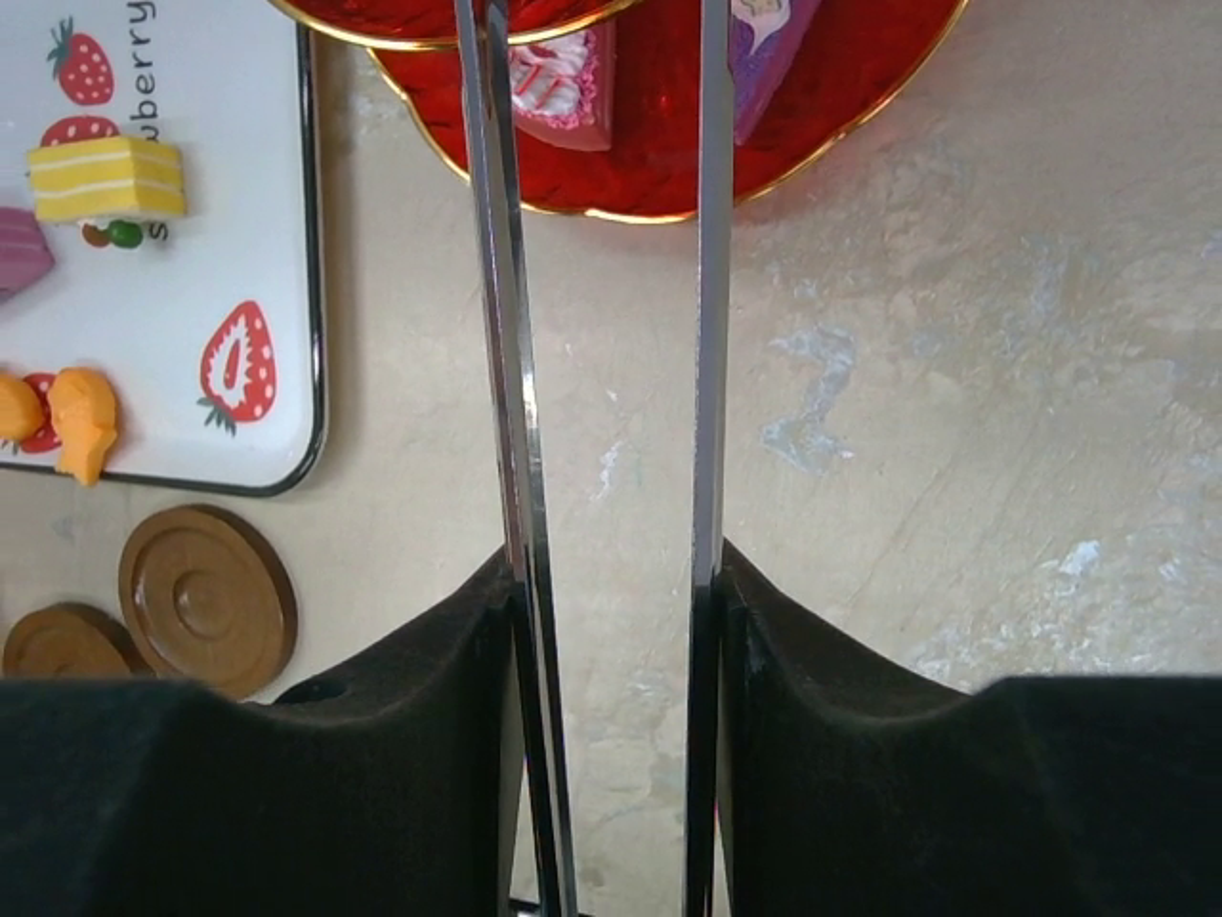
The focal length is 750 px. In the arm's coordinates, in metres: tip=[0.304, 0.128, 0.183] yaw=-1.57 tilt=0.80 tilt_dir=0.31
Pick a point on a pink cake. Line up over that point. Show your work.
Pink cake: at (27, 258)
Spot straight below the gripper: (744, 449)
Error right in the image ≈ -0.362 m
Error up in the image ≈ 0.090 m
Image right, in the arm's axes = (cos(yaw), sin(yaw)) = (cos(-1.57), sin(-1.57)) = (0.001, -1.000)
Image up, in the arm's axes = (-sin(yaw), cos(yaw)) = (1.000, 0.001)
Move = error right × image right + error up × image up = -0.362 × (0.001, -1.000) + 0.090 × (1.000, 0.001) = (0.090, 0.362) m
Target = tip + move = (0.304, 0.128) + (0.090, 0.362) = (0.394, 0.490) m
Distance to move = √(0.090² + 0.362²) = 0.373 m
Lined up already (within 0.02 m)? 0.373 ≥ 0.02, so no
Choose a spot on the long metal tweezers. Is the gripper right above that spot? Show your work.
Long metal tweezers: at (478, 33)
Spot straight below the gripper: (744, 449)
Error right in the image ≈ -0.003 m
Error up in the image ≈ 0.079 m
Image right, in the arm's axes = (cos(yaw), sin(yaw)) = (cos(-1.57), sin(-1.57)) = (0.001, -1.000)
Image up, in the arm's axes = (-sin(yaw), cos(yaw)) = (1.000, 0.001)
Move = error right × image right + error up × image up = -0.003 × (0.001, -1.000) + 0.079 × (1.000, 0.001) = (0.079, 0.003) m
Target = tip + move = (0.304, 0.128) + (0.079, 0.003) = (0.383, 0.131) m
Distance to move = √(0.079² + 0.003²) = 0.079 m
Lined up (within 0.02 m)? 0.079 ≥ 0.02, so no
